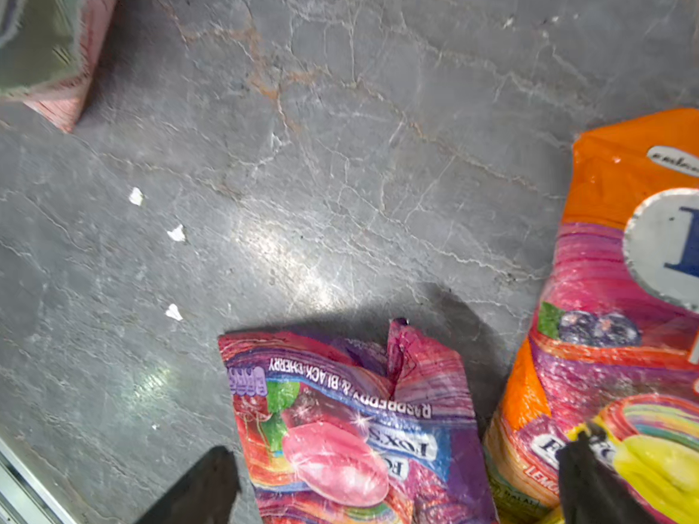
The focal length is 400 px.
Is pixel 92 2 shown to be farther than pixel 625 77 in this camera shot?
Yes

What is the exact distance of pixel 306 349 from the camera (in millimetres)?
174

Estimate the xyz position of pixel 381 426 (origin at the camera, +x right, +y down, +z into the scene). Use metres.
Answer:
(0.012, 0.054, 0.146)

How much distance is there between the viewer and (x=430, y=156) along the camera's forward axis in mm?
161

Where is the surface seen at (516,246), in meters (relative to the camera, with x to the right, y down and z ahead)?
(0.067, -0.006, 0.155)

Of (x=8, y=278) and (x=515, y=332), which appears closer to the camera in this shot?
(x=515, y=332)

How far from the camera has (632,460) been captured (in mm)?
131

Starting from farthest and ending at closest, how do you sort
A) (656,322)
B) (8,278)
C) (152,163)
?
(8,278)
(152,163)
(656,322)

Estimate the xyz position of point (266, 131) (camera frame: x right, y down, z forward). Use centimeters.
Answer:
(-3.6, -5.6, 18.7)

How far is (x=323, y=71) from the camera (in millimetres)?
170

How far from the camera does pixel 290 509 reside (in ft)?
0.60

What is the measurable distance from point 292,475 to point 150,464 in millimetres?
128

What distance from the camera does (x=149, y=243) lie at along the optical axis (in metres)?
0.23

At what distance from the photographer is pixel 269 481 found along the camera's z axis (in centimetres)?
18.9

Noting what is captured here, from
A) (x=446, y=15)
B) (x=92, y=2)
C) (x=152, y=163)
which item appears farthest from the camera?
(x=152, y=163)

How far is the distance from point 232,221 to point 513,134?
0.440 ft

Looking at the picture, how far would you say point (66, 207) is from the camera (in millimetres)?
244

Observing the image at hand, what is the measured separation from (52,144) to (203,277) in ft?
0.37

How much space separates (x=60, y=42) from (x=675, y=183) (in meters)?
0.22

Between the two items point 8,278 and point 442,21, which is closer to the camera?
point 442,21

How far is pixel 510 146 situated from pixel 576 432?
0.10 metres

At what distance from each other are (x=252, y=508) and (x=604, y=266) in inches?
8.54

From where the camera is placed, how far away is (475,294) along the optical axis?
0.541ft
